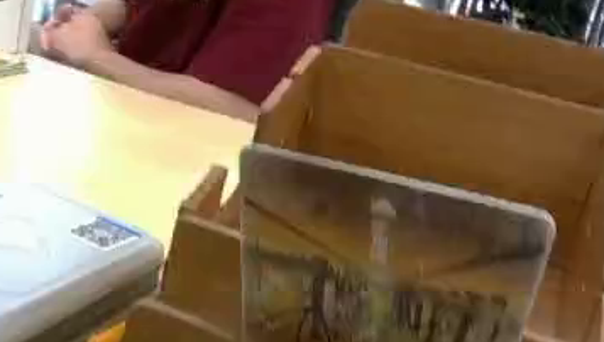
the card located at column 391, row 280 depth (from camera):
0.13 meters
